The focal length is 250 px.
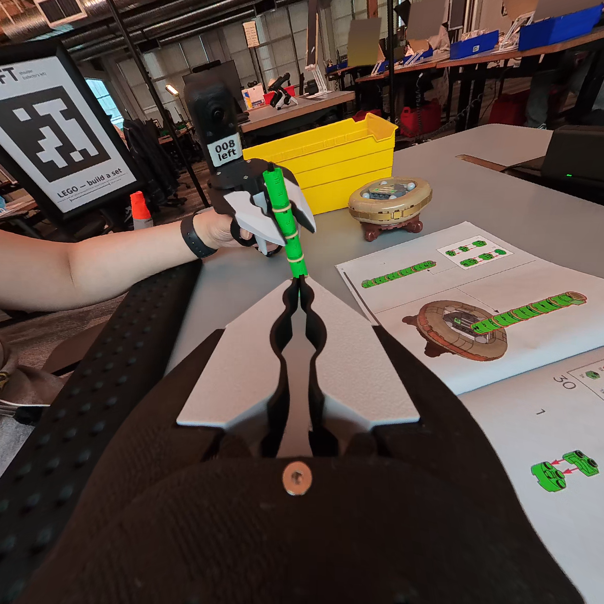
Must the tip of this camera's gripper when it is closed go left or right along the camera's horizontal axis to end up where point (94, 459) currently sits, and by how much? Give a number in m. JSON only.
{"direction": "left", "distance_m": 0.145}

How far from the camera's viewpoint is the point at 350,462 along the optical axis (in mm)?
53

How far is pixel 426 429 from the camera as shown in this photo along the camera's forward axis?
0.06m

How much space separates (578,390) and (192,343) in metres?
0.31

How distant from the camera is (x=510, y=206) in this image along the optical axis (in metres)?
0.33

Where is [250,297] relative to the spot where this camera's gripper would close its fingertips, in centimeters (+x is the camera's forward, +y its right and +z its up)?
(16.2, -6.2, -0.7)

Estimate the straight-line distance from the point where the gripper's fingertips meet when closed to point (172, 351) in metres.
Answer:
0.20

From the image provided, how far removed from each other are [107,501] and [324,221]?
42.4cm

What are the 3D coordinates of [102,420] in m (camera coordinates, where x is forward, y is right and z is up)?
(0.202, -0.159, -0.094)

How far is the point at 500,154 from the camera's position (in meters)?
0.46

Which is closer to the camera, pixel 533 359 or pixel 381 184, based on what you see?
pixel 533 359

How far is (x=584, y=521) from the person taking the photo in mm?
116

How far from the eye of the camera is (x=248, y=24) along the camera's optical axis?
15.180 ft

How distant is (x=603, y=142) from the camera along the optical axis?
0.29 m

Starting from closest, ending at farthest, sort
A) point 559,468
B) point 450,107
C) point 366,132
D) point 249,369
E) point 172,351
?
point 249,369 → point 559,468 → point 172,351 → point 366,132 → point 450,107

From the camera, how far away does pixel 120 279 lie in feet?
1.17

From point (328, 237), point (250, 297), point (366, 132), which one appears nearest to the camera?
point (250, 297)

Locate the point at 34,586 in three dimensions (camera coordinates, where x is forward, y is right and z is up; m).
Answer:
(0.041, -0.043, -0.046)

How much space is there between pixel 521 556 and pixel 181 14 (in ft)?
24.88

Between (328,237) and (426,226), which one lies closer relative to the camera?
(426,226)

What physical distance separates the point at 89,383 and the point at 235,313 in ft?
0.49

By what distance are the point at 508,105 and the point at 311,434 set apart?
351.7 centimetres

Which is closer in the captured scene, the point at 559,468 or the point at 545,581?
the point at 545,581

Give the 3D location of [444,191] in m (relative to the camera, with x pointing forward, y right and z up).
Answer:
(0.402, 0.226, 0.175)

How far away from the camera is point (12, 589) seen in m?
0.13

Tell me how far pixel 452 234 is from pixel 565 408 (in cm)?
21.9

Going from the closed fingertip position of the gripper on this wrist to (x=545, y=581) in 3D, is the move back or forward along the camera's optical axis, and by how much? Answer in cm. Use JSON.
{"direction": "back", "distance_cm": 11.2}
